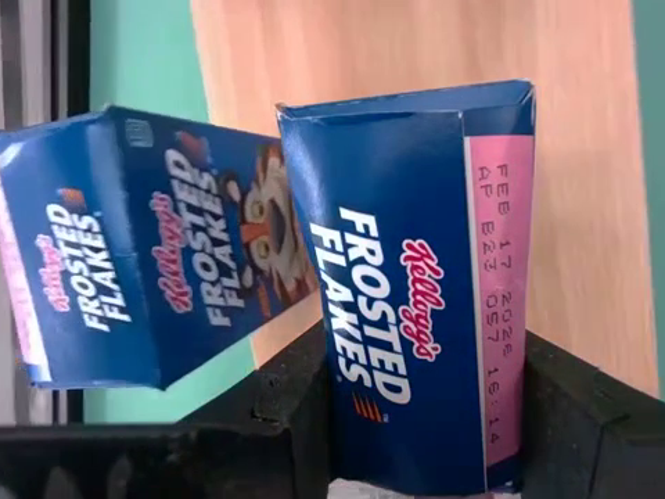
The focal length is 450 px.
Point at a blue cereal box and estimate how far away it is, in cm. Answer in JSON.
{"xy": [155, 257], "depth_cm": 11.1}
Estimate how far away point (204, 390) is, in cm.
30.3
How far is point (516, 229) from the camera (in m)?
0.067
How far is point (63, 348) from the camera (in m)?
0.111
